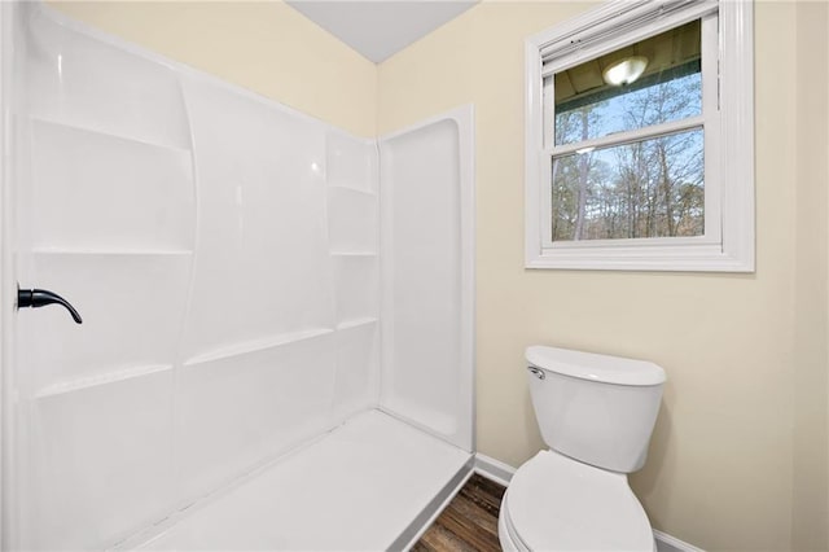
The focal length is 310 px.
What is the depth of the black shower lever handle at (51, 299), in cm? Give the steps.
Opposite edges: (16, 299), (81, 316)
Physical size: about 15.2 cm
Apparent size = sqrt((81 - 16)^2 + (316 - 299)^2) = 67 px
Distance = focal length * physical size / apparent size = 310 * 15.2 / 67 = 70.3 cm
